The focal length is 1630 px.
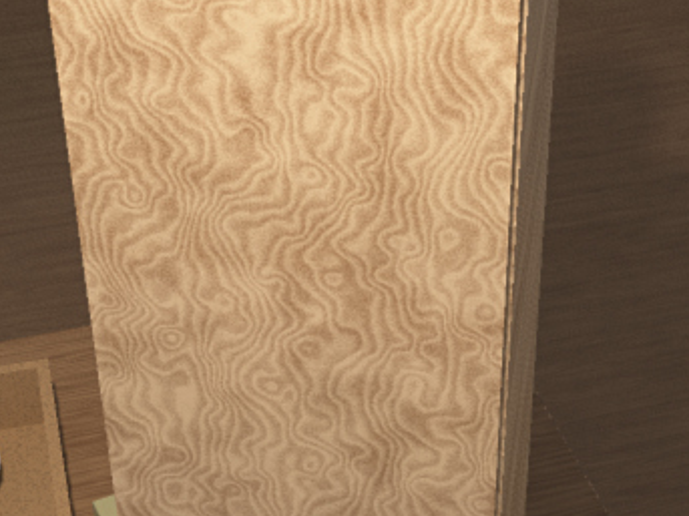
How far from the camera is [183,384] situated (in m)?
0.988

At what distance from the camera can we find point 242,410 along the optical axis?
992mm

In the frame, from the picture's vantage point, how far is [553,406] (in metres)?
2.909

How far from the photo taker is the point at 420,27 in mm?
819

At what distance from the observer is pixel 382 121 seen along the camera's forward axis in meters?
0.855

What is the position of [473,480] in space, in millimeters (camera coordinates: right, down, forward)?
(78, 136, 993)

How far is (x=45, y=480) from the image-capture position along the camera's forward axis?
1592 millimetres

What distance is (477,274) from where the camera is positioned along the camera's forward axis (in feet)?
2.959

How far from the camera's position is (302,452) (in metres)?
1.004

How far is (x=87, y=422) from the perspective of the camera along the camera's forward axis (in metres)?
1.665
